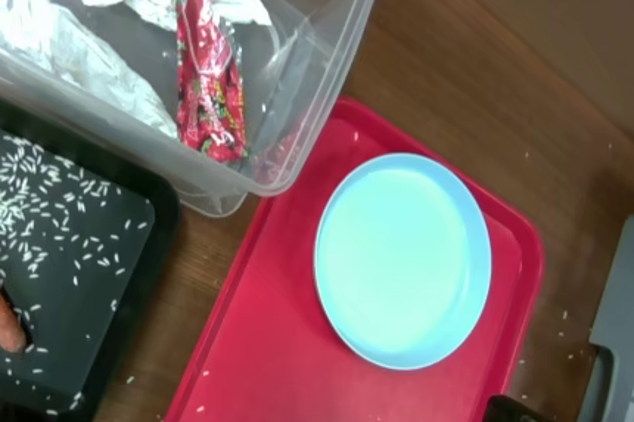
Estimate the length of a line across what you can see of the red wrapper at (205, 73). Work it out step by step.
True size ≈ 4.5 cm
Edge pixels: (179, 73), (239, 73)
Apparent size = 239 - 179 = 60 px
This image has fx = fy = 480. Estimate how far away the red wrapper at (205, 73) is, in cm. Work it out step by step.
Distance = focal length · true size / apparent size = 480 · 4.5 / 60 = 36.0 cm
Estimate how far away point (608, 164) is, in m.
0.543
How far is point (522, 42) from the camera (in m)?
0.499
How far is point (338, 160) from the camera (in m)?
0.411
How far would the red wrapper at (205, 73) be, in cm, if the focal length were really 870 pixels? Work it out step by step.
Distance = focal length · true size / apparent size = 870 · 4.5 / 60 = 65.2 cm
